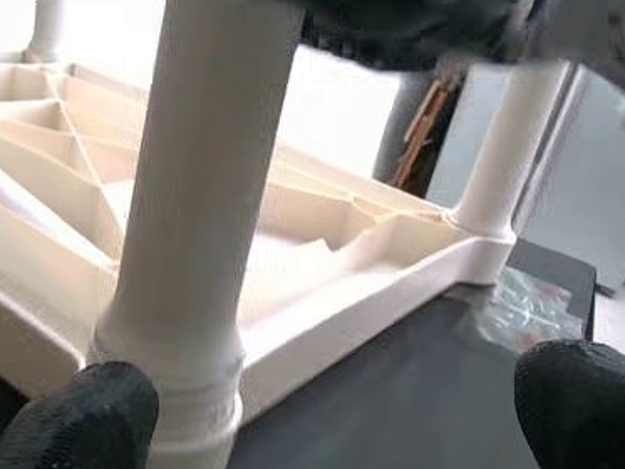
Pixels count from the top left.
camera depth of the surface at [612, 394] (millimeters): 80
the surface at [622, 438] vs the surface at [69, 87] nearer camera: surface at [622, 438]
distance camera to the surface at [143, 267] (millimeters): 190
the surface at [389, 414] depth (from camera) (millimeters): 323
distance from camera to the surface at [188, 414] (millimeters): 204
